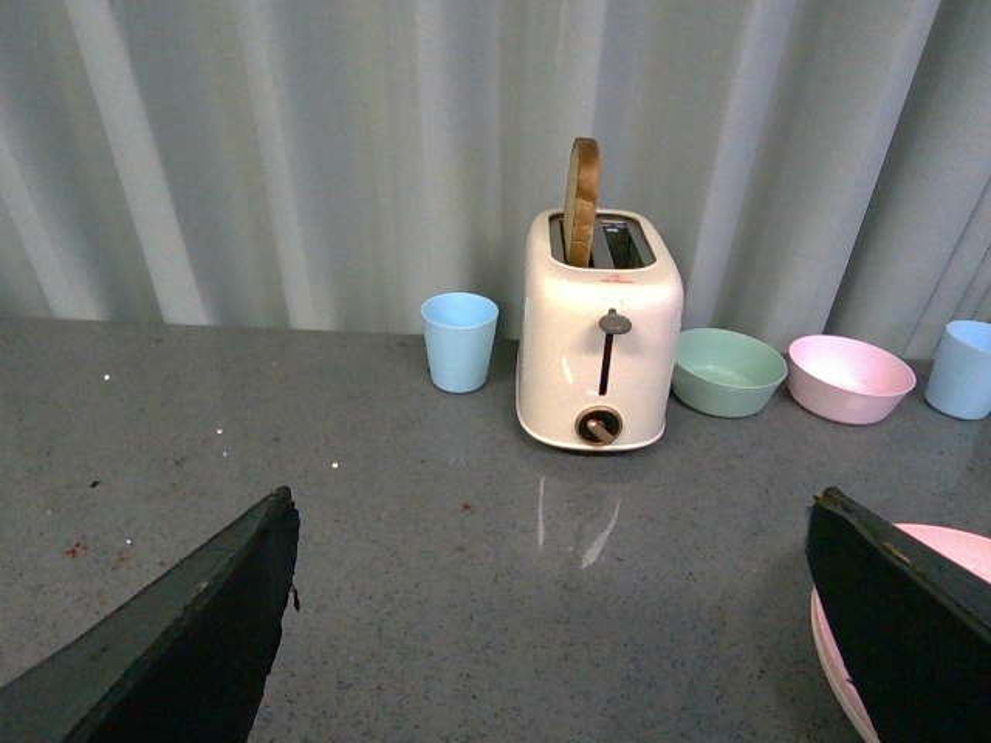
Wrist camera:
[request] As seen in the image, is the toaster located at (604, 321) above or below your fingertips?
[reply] In the image, the toaster located at (604, 321) is above the fingertips.
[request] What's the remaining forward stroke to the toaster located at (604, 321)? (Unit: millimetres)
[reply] Approximately 348 millimetres.
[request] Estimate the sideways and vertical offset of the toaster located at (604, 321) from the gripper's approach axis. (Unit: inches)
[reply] To center the toaster located at (604, 321) on the tool axis, the gripper moves 2.9 inches to the right and 4.9 inches down.
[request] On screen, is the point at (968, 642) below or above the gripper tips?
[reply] In the picture, the point at (968, 642) is below the gripper tips.
